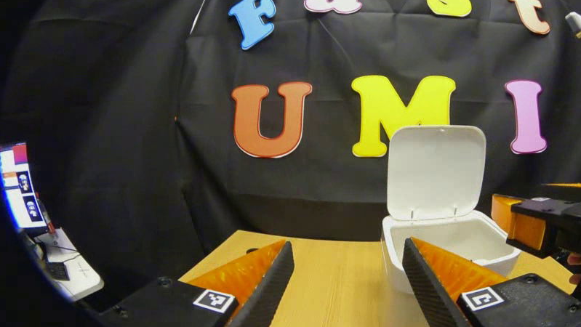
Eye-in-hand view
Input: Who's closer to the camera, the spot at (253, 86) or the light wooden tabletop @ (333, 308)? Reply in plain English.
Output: The light wooden tabletop @ (333, 308), by the look of it.
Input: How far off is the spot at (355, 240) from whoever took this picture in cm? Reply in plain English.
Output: Roughly 74.7 centimetres from the viewpoint.
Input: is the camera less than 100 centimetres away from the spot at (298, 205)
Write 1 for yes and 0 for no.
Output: 1
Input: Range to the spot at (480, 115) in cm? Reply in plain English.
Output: 54.9 centimetres from the camera.
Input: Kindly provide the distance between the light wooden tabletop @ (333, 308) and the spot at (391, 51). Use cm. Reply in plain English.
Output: Straight line: 84.6 centimetres.
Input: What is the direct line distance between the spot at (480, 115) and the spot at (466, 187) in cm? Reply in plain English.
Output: 43.7 centimetres or so.
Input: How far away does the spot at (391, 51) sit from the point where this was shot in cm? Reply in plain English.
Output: About 61.9 centimetres.
